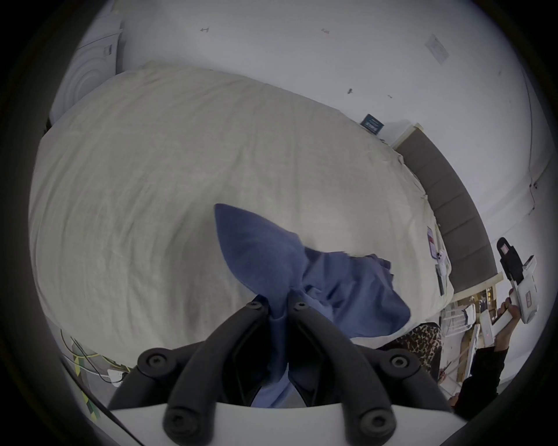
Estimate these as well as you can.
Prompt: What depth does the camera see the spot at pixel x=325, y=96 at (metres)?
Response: That's 0.83 metres.

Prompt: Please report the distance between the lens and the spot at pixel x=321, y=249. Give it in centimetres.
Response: 31 centimetres from the camera.

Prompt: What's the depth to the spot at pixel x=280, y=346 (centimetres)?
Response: Looks like 8 centimetres.

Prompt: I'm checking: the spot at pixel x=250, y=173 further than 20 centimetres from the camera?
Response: yes

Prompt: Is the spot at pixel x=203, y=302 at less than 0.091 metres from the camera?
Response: no

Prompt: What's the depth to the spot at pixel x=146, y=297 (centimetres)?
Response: The spot at pixel x=146, y=297 sits about 16 centimetres away.

